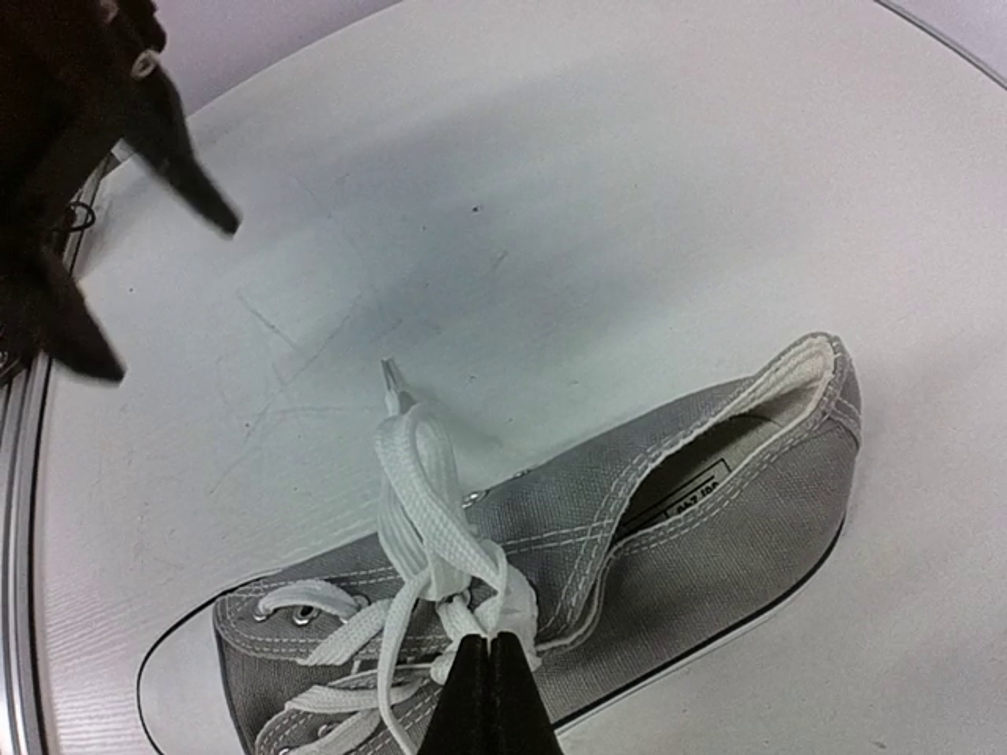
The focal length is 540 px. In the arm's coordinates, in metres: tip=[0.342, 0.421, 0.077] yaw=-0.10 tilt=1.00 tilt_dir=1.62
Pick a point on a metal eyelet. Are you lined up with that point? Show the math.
Metal eyelet: at (306, 614)
Spot straight below the gripper: (529, 652)
Error right in the image: about -0.064 m
Error up in the image: about 0.010 m
Image right, in the arm's axes = (cos(yaw), sin(yaw)) = (cos(-0.10), sin(-0.10)) = (0.995, -0.100)
Image up, in the arm's axes = (-sin(yaw), cos(yaw)) = (0.100, 0.995)
Move = error right * image right + error up * image up = -0.064 * (0.995, -0.100) + 0.010 * (0.100, 0.995) = (-0.063, 0.016) m
New position = tip + move = (0.342, 0.421) + (-0.063, 0.016) = (0.279, 0.437) m
Distance to move = sqrt((-0.063)^2 + 0.016^2) = 0.065 m
Lined up (within 0.02 m)? 0.065 >= 0.02, so no
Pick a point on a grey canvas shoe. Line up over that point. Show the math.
Grey canvas shoe: at (649, 543)
Spot straight below the gripper: (529, 652)
Error right in the image: about 0.031 m
Error up in the image: about 0.025 m
Image right, in the arm's axes = (cos(yaw), sin(yaw)) = (cos(-0.10), sin(-0.10)) = (0.995, -0.100)
Image up, in the arm's axes = (-sin(yaw), cos(yaw)) = (0.100, 0.995)
Move = error right * image right + error up * image up = 0.031 * (0.995, -0.100) + 0.025 * (0.100, 0.995) = (0.033, 0.022) m
New position = tip + move = (0.342, 0.421) + (0.033, 0.022) = (0.375, 0.443) m
Distance to move = sqrt(0.033^2 + 0.022^2) = 0.040 m
Lined up before moving (within 0.02 m)? 0.040 >= 0.02, so no
